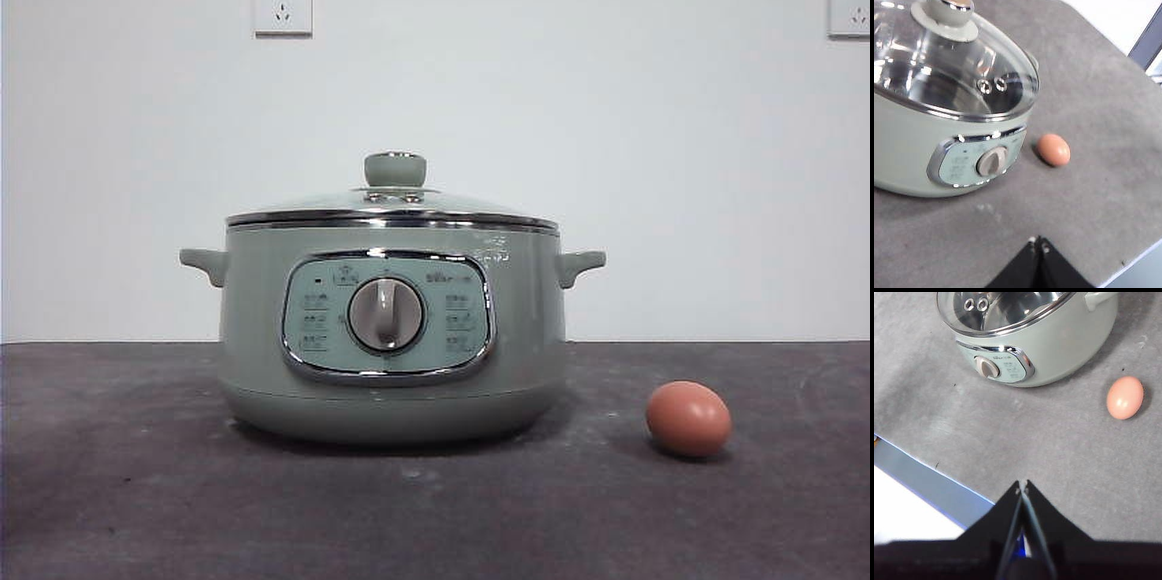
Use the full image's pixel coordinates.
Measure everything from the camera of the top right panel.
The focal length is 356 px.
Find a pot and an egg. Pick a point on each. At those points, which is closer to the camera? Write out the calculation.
Pot: at (875, 147), depth: about 34.2 cm
Egg: at (1052, 150), depth: about 54.8 cm
Depths: 34.2 < 54.8
Closer to the camera: pot
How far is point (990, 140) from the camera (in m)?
0.36
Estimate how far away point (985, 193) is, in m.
0.46
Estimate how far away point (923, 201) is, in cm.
41.5
